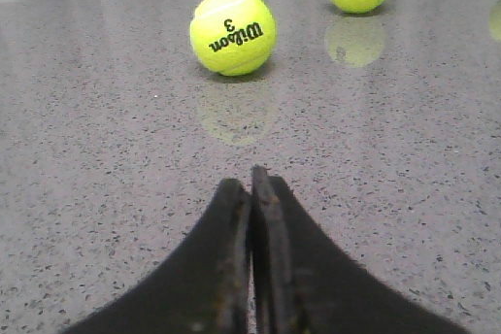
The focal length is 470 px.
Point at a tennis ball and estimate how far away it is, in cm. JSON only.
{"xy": [232, 25], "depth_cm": 35.5}
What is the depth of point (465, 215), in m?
0.23
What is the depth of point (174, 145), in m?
0.29
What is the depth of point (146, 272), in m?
0.20
